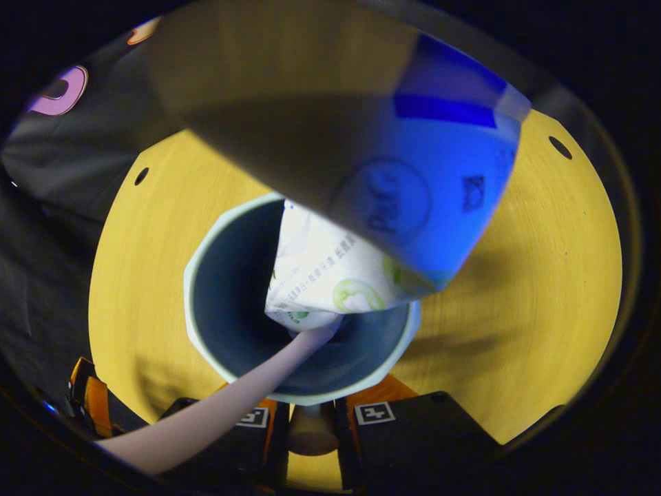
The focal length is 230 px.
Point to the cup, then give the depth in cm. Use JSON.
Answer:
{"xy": [224, 303], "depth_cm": 9.3}

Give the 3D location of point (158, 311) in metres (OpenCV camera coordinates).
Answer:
(-0.215, 0.091, 0.204)

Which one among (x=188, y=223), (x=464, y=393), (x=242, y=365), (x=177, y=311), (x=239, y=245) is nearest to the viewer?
(x=242, y=365)

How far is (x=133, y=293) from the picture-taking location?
224mm

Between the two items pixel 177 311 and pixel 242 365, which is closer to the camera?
pixel 242 365

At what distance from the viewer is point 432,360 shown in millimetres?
140

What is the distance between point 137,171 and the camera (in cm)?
33.8

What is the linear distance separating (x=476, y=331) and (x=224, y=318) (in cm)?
18.0

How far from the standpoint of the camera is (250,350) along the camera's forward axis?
0.089m

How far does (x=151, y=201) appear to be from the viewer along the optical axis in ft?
0.905

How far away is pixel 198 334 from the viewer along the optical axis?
6.4cm

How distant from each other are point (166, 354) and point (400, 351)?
27.4 cm

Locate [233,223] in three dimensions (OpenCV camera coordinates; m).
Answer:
(-0.038, -0.011, 0.081)

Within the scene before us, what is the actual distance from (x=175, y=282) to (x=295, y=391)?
0.225m

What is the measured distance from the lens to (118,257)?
25.8cm

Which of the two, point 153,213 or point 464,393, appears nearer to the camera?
point 464,393

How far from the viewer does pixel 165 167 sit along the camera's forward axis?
30.1 centimetres

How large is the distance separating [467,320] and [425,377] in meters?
0.061
